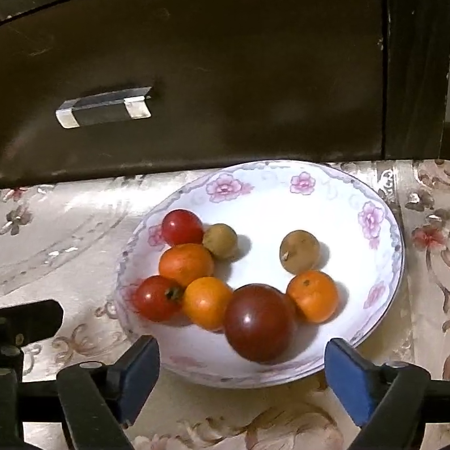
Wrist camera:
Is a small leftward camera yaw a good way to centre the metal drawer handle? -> yes
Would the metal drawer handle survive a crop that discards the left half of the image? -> no
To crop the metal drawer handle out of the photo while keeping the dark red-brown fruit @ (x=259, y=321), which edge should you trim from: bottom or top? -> top
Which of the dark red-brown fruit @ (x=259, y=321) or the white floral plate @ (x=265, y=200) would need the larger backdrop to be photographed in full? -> the white floral plate
